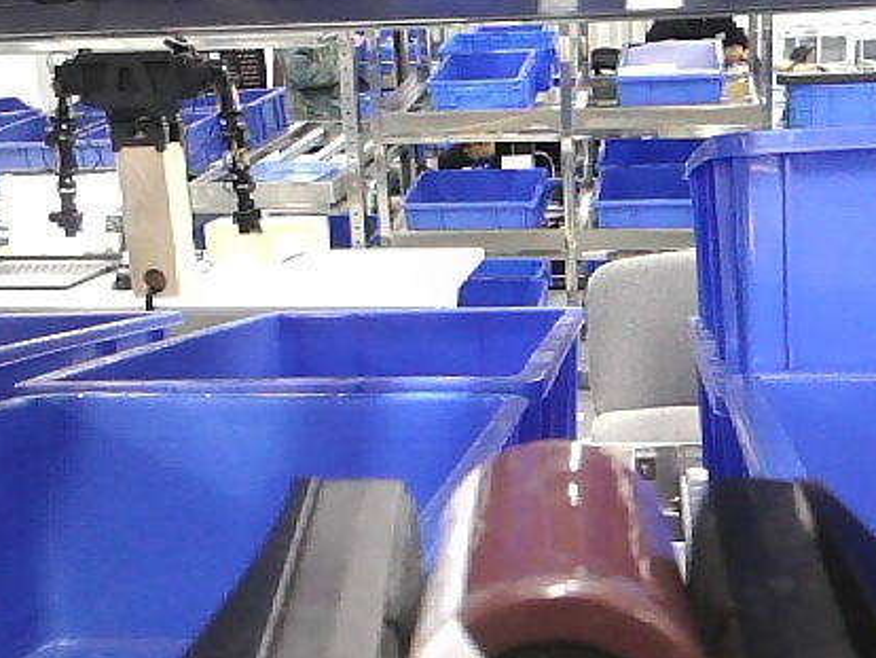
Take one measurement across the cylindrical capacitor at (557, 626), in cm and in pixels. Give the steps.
Actual span ≈ 2.4 cm
Endpoints: (420, 626), (695, 626)
Span in the image = 695 − 420 = 275 px
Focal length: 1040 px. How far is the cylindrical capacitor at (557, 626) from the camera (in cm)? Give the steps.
Distance from the camera = focal length × actual span ÷ span in the image = 1040 × 2.4 ÷ 275 = 9.1 cm
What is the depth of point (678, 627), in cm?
9.1
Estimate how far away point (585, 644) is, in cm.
8.9
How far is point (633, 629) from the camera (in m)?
0.089
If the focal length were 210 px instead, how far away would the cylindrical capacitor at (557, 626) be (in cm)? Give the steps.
Distance from the camera = focal length × actual span ÷ span in the image = 210 × 2.4 ÷ 275 = 1.8 cm
